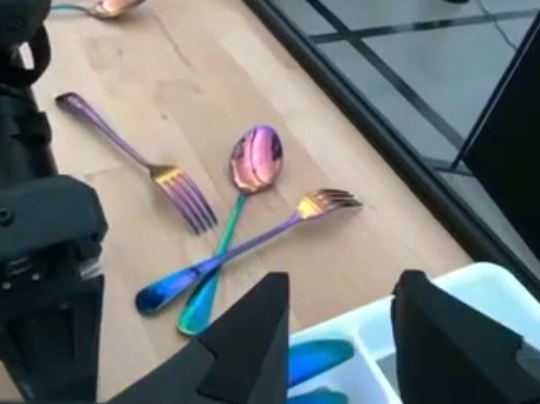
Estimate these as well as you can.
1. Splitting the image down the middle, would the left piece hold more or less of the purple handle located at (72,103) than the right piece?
more
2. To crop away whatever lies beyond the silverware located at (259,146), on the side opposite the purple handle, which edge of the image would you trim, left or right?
right
